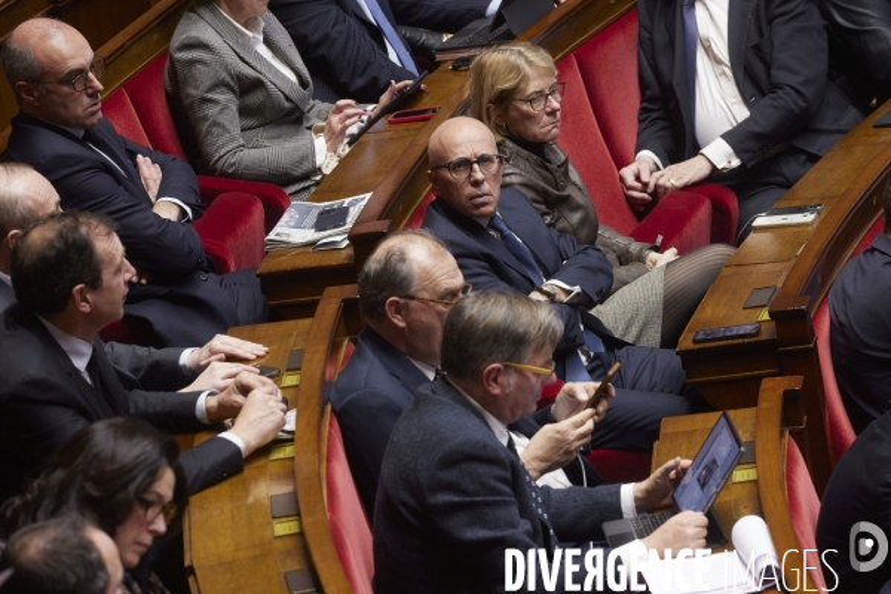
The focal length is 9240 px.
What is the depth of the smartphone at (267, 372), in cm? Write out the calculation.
Opposite edges: (256, 367), (280, 373)
True span parallel to the image plane: about 5.6 cm
Span in the image = sqrt((280 - 256)^2 + (373 - 367)^2) = 25 px
Distance = focal length * true span / span in the image = 9240 * 5.6 / 25 = 2069.8 cm
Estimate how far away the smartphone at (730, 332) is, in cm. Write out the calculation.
Opposite edges: (693, 337), (760, 329)
True span parallel to the image plane: about 15.7 cm
Span in the image = sqrt((760 - 693)^2 + (337 - 329)^2) = 67 px
Distance = focal length * true span / span in the image = 9240 * 15.7 / 67 = 2165.2 cm
